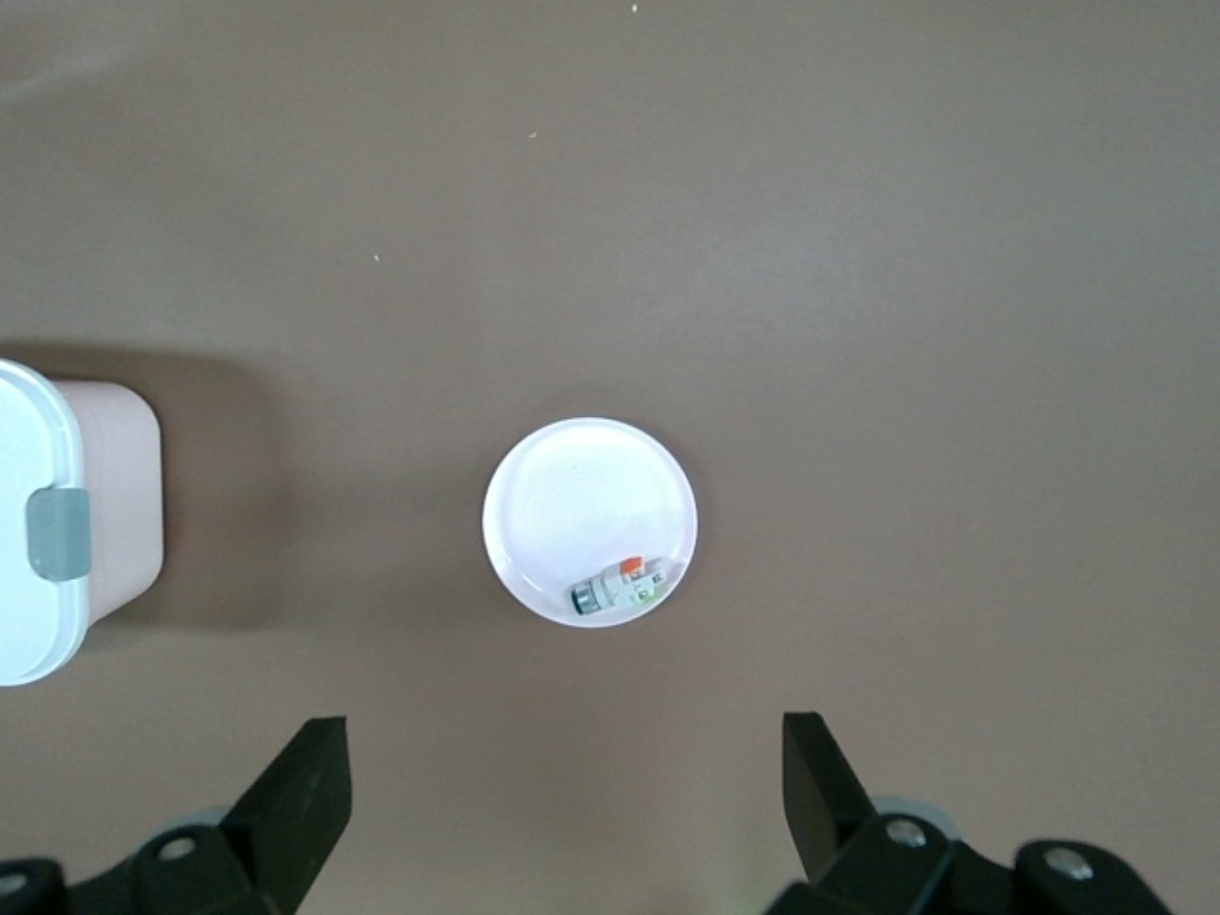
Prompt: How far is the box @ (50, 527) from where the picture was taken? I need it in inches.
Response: It's about 19.9 in away.

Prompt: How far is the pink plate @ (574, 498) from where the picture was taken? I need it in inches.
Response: It's about 25.6 in away.

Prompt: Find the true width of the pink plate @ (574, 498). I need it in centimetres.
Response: Probably around 18.6 cm.

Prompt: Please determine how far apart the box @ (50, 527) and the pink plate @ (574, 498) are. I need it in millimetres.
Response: I get 384 mm.

